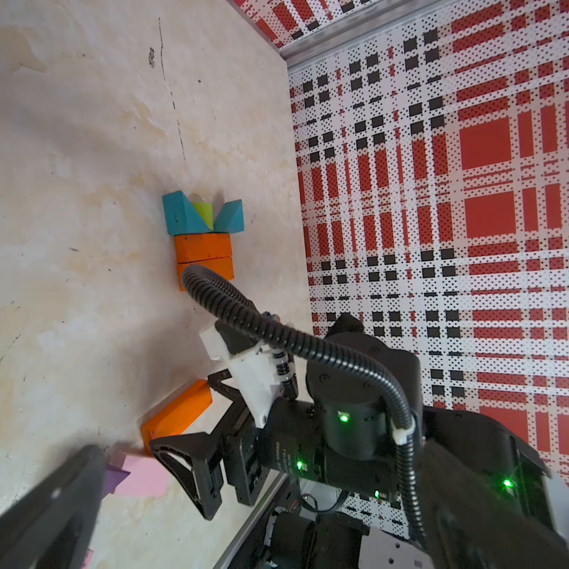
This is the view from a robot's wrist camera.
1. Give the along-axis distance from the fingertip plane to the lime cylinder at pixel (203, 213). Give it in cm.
31.0
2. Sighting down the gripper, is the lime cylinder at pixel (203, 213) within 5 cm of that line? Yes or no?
no
